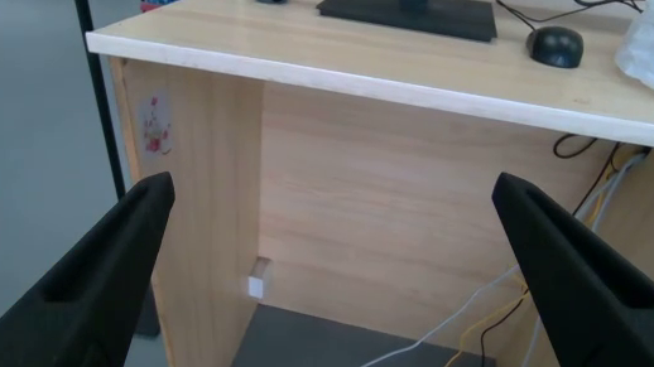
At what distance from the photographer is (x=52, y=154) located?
1667mm

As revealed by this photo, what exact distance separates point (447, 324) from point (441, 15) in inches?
32.59

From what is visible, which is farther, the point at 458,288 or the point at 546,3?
the point at 458,288

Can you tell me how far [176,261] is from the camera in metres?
0.645

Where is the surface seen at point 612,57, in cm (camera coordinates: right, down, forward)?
(32.2, -14.2, 48.1)

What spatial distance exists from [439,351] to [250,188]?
69.3 cm

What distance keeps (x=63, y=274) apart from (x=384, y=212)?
0.872 meters

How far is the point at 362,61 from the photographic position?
403mm

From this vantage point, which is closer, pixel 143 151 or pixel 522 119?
pixel 522 119

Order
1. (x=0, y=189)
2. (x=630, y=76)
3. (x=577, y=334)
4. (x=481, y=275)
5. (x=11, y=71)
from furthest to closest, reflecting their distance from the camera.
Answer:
(x=11, y=71) > (x=0, y=189) > (x=481, y=275) > (x=630, y=76) > (x=577, y=334)

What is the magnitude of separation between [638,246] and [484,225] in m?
0.273

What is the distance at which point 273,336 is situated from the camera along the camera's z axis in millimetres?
1115

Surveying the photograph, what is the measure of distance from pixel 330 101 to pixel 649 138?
1.819 ft

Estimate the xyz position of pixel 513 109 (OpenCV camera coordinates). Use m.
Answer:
(0.158, -0.063, 0.359)

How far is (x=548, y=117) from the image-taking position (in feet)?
1.164

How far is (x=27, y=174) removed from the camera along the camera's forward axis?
1.578 metres

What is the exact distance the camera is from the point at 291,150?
882mm

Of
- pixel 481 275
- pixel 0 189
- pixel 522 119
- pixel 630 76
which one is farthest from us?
pixel 0 189

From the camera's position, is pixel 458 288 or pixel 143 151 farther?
pixel 458 288

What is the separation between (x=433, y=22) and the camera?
525 millimetres

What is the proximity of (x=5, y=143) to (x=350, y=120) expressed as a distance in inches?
67.08

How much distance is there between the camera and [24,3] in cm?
269.2

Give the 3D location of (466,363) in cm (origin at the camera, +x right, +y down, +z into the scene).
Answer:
(37.3, 48.7, 109.6)
